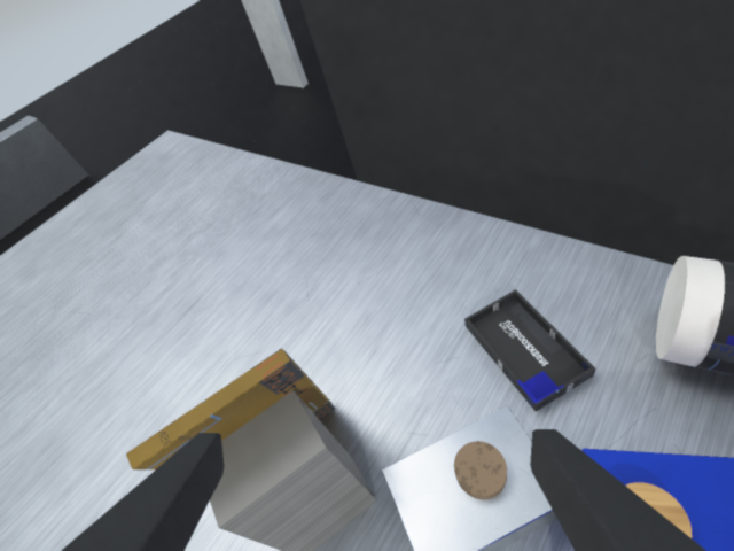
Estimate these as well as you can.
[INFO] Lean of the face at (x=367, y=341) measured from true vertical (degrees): 90°
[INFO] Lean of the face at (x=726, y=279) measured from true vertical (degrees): 87°
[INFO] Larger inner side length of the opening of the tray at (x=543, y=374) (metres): 0.07 metres
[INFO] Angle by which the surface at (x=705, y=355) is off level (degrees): 83°
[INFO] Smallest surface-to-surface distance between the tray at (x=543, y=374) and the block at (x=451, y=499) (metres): 0.02 metres
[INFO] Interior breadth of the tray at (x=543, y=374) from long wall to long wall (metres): 0.04 metres
